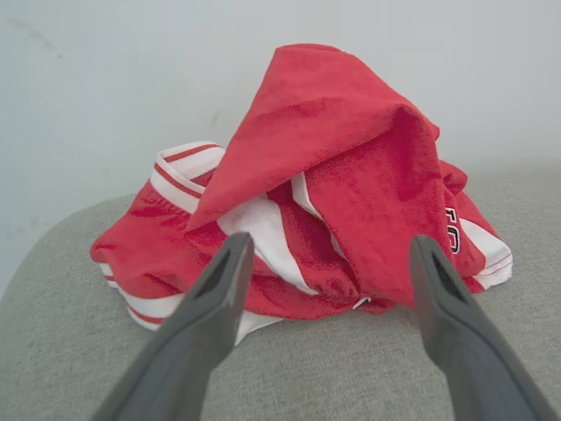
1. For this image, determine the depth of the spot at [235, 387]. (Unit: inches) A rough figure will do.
Roughly 8 inches.
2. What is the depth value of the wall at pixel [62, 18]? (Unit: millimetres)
The wall at pixel [62, 18] sits about 388 millimetres away.
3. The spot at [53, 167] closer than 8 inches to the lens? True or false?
false
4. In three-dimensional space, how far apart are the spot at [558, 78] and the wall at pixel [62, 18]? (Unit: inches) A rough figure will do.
Somewhere around 23 inches.
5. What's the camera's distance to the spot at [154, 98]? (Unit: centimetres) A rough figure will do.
Somewhere near 44 centimetres.
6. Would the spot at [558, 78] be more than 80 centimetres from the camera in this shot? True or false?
false
